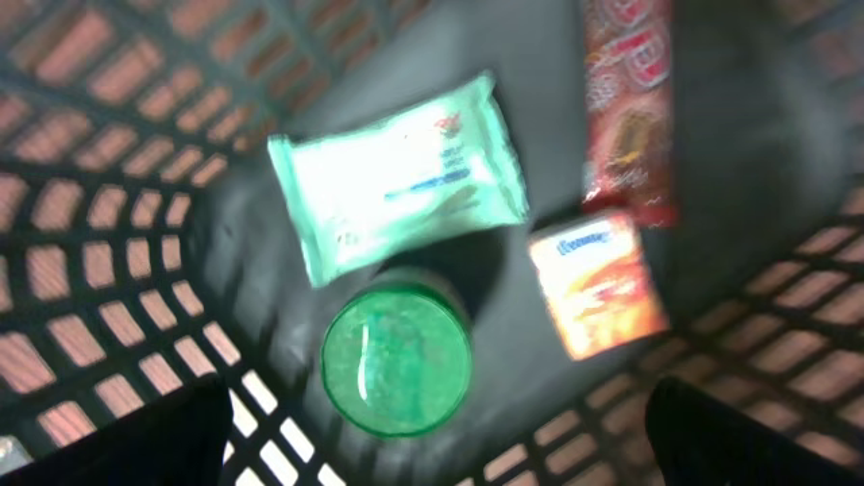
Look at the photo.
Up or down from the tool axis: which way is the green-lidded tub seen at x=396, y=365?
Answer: Down.
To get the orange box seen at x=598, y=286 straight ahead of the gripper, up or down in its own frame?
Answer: Down.
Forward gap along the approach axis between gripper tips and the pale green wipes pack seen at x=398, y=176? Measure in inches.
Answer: About 6.3 in.
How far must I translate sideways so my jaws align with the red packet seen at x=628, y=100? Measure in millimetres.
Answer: 106 mm to the right.
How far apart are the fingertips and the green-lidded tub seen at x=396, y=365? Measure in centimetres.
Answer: About 8.5 cm.
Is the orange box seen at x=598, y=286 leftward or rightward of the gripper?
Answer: Right.
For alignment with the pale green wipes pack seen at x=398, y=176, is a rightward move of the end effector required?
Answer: Nope.
